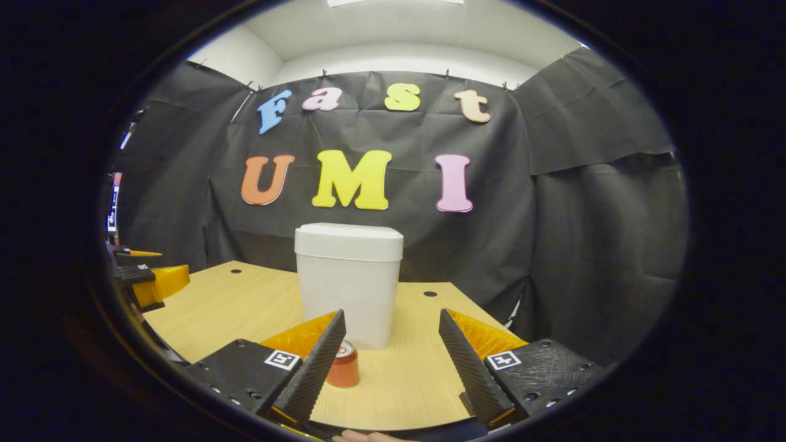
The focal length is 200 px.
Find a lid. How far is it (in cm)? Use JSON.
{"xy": [326, 240], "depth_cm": 31.7}
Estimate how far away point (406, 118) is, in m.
0.868
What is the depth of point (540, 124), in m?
0.647
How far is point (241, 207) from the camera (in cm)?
79.5
